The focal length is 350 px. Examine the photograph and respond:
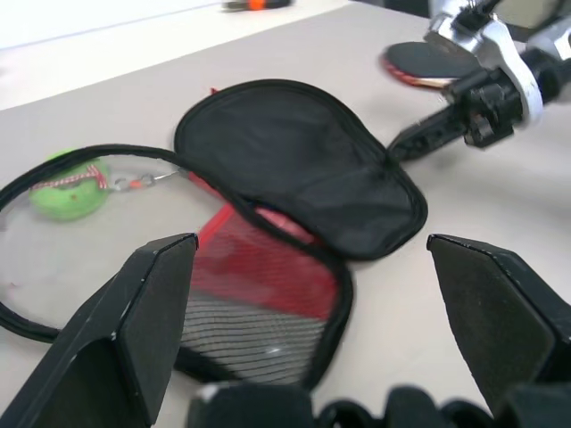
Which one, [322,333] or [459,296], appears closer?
[459,296]

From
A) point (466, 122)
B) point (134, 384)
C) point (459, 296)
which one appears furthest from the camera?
point (466, 122)

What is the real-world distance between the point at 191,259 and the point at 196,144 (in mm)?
280

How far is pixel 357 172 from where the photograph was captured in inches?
13.24

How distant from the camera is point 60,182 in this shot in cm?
31.1

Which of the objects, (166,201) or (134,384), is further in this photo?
(166,201)

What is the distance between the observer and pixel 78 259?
256 millimetres

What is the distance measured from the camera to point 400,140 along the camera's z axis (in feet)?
1.105

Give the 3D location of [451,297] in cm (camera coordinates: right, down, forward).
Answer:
(4.4, 2.2, 9.2)

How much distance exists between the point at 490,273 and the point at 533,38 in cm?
32.3

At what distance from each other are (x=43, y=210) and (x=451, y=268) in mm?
311

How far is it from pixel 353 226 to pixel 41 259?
0.779 feet

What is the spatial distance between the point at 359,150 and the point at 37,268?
295 mm

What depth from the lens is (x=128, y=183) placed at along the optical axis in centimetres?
31.5

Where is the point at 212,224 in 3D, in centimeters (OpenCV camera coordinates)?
(-5.8, 0.7, 28.5)

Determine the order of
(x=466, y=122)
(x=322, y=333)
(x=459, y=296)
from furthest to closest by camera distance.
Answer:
(x=466, y=122) > (x=322, y=333) > (x=459, y=296)

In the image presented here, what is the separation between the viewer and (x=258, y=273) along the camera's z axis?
25.8 cm

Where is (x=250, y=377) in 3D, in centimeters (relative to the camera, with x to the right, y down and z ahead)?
(-2.0, 9.5, 20.5)

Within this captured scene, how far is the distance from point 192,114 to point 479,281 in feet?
1.215

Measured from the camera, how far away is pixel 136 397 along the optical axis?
65 mm

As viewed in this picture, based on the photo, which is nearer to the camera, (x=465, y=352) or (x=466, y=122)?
(x=465, y=352)

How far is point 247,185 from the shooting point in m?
0.320

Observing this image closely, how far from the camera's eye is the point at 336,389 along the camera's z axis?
19.9cm
